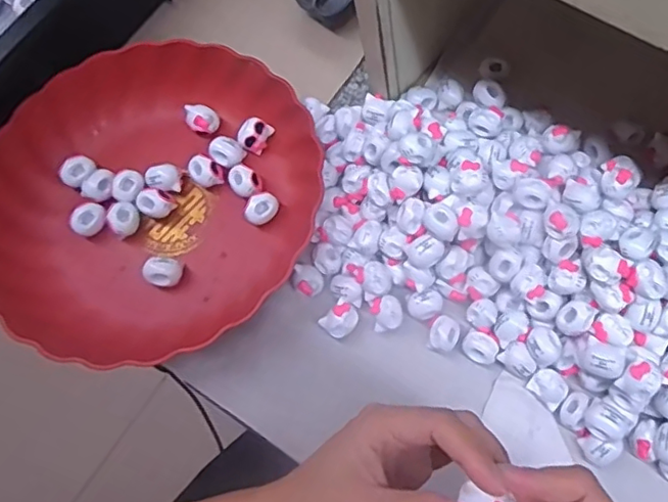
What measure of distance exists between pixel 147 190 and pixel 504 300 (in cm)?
27.8

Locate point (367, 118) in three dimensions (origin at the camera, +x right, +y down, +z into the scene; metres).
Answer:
(0.028, -0.104, 0.455)

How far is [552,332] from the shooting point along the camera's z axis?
0.38 metres

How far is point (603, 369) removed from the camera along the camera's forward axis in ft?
1.14

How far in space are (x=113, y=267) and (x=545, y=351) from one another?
0.32 metres

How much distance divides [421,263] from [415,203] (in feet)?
0.13

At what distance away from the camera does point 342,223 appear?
431 mm

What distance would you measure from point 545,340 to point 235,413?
23.4 centimetres

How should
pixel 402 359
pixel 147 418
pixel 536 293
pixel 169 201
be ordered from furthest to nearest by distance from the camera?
1. pixel 147 418
2. pixel 169 201
3. pixel 402 359
4. pixel 536 293

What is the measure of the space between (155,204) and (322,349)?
165 mm

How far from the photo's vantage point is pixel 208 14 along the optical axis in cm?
54.7

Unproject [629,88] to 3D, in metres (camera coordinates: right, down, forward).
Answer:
(0.247, -0.136, 0.451)

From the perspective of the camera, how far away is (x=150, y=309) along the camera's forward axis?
46.1 cm

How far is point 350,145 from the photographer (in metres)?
0.44

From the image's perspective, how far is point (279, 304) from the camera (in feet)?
1.47

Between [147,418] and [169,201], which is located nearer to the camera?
[169,201]

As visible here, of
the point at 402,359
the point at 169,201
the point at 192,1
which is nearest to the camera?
the point at 402,359

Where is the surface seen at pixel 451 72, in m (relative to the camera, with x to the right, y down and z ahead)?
(0.100, -0.150, 0.474)

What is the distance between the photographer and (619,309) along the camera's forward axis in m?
0.35

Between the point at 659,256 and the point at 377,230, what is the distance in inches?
7.55

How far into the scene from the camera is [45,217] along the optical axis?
1.597 ft

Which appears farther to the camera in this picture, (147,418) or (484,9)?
(147,418)

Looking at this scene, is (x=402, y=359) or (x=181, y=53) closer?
(x=402, y=359)
